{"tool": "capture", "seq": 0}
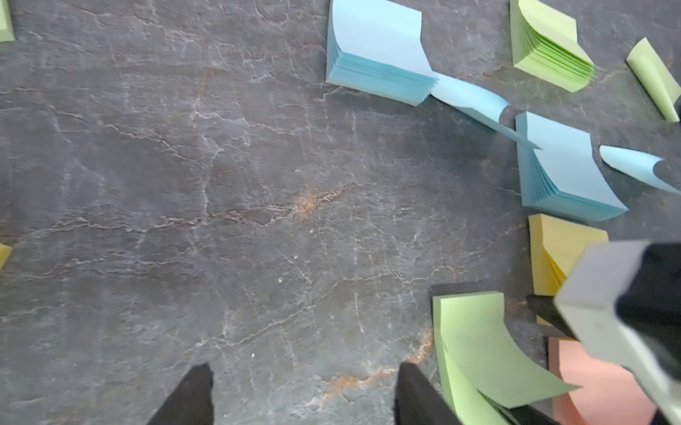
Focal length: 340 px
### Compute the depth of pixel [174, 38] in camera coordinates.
19.7cm.

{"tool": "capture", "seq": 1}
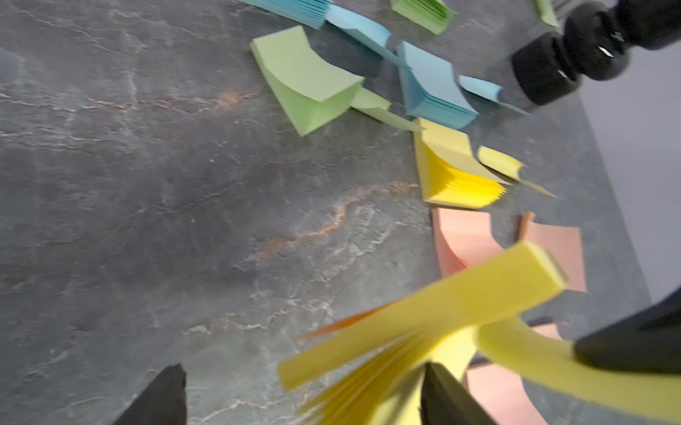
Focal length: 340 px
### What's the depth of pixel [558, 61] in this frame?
49.8cm.

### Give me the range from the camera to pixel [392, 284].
27.7cm.

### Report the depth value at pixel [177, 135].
19.8cm.

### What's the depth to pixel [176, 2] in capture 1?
21.8cm.

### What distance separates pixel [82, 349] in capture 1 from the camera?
14.8cm.

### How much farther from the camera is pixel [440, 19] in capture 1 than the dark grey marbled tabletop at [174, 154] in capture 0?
22.3cm.

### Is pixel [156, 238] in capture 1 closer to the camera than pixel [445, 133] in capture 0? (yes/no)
Yes.

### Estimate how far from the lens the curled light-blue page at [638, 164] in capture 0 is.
36.9cm.

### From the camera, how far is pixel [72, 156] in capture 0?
16.1cm.

